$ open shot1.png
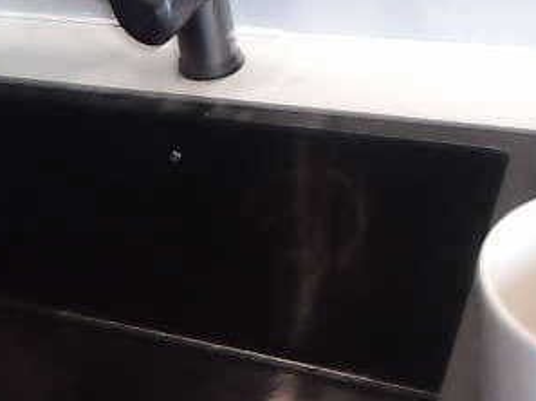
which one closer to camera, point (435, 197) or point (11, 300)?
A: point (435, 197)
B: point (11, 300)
A: point (435, 197)
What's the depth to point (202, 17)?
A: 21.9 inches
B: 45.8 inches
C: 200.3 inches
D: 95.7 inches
A: 21.9 inches
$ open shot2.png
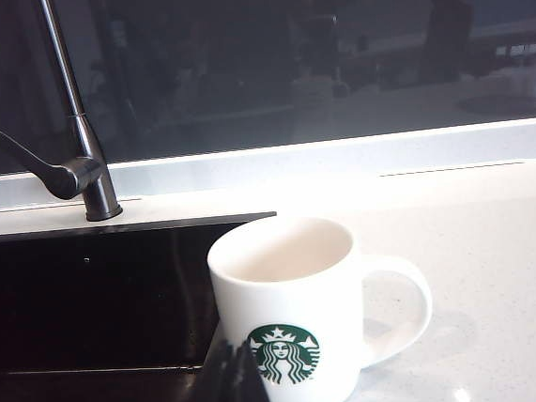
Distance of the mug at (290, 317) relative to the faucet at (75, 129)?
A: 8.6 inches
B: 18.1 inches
B: 18.1 inches
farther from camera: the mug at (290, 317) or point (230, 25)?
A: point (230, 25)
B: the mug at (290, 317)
A: point (230, 25)
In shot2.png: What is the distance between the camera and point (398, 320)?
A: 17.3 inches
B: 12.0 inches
B: 12.0 inches
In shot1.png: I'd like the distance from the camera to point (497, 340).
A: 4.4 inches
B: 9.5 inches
B: 9.5 inches
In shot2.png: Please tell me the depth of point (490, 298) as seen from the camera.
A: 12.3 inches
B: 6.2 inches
A: 12.3 inches
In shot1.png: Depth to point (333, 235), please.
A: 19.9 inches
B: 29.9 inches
A: 19.9 inches
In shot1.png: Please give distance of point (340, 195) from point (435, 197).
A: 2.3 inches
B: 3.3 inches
A: 2.3 inches
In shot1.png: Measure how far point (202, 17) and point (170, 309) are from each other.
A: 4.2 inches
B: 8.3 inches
B: 8.3 inches
